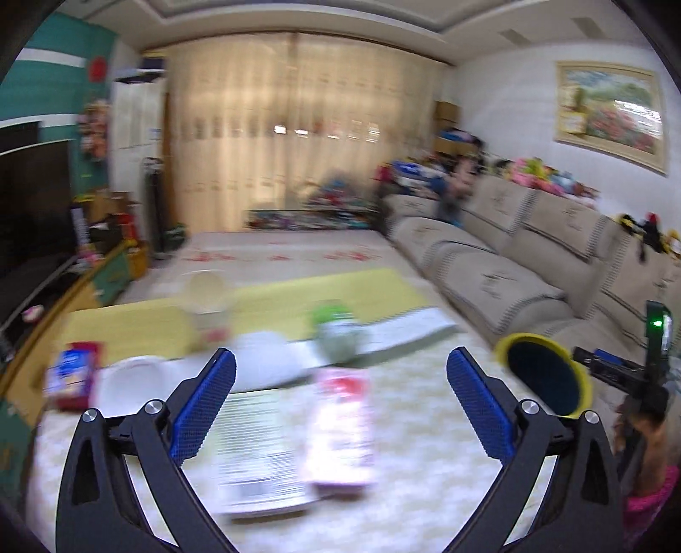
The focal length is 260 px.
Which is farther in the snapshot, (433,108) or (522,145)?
(433,108)

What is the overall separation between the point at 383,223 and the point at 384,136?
1042mm

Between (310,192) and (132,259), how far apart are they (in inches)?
74.99

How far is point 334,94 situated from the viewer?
218.6 centimetres

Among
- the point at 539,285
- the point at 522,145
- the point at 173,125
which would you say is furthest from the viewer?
the point at 173,125

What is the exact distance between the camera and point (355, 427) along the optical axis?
0.615ft

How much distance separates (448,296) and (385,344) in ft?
4.051

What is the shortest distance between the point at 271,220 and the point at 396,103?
1855 mm

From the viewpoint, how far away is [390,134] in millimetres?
2493

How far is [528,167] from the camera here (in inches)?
59.08

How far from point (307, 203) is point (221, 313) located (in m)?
2.535

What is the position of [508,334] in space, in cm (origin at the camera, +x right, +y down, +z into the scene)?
(74.7, 23.9, 95.4)

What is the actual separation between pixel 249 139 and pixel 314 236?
1254 mm

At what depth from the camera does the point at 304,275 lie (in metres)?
1.631

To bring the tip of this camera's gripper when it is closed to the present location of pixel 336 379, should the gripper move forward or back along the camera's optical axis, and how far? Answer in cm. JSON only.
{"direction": "forward", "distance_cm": 10.0}

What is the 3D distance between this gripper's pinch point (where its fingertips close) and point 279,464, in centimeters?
14.2

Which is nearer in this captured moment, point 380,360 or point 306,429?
point 306,429

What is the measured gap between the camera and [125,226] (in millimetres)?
1565

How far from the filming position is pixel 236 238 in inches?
84.88

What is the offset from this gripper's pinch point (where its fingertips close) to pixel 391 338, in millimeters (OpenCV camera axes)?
(74, 45, 217)

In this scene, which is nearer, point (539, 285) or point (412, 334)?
point (412, 334)

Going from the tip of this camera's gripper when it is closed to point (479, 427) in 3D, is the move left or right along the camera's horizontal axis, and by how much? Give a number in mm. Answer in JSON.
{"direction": "right", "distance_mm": 50}

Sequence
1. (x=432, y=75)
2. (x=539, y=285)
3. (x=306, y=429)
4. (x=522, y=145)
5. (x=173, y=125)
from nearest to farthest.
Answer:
1. (x=306, y=429)
2. (x=539, y=285)
3. (x=522, y=145)
4. (x=173, y=125)
5. (x=432, y=75)

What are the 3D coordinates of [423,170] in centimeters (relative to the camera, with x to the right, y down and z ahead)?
(78.3, -101.0, 215.5)

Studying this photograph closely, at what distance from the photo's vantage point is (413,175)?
7.047 feet

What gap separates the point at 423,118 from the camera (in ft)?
7.958

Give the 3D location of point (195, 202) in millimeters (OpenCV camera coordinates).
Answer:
(-1498, -821, 2360)
